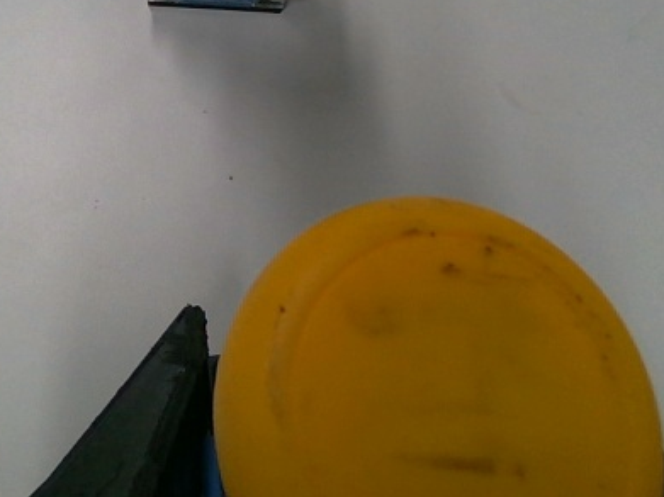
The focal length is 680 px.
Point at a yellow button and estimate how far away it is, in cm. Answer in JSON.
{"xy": [433, 401], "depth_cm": 5.9}
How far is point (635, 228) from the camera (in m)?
0.15
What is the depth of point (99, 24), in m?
0.15
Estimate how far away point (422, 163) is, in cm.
14.9
